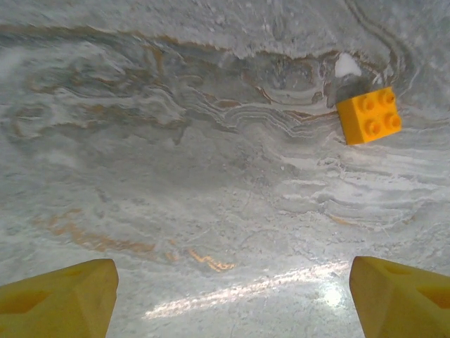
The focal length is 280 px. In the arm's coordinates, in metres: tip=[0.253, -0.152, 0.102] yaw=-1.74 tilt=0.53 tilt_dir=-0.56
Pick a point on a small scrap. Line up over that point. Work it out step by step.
Small scrap: at (346, 65)
Where the gripper would land: (202, 228)
Gap right in the image ≈ 0.105 m
Gap up in the image ≈ 0.115 m
Image right, in the arm's axes = (cos(yaw), sin(yaw)) = (cos(-1.74), sin(-1.74)) = (-0.168, -0.986)
Image up, in the arm's axes = (-sin(yaw), cos(yaw)) = (0.986, -0.168)
Move = gap right · image right + gap up · image up = 0.105 · (-0.168, -0.986) + 0.115 · (0.986, -0.168) = (0.096, -0.123) m
Goal = tip + move = (0.253, -0.152) + (0.096, -0.123) = (0.349, -0.275) m
Distance to move = √(0.096² + (-0.123)²) = 0.156 m
Lined up before moving (within 0.02 m)? 0.156 ≥ 0.02, so no
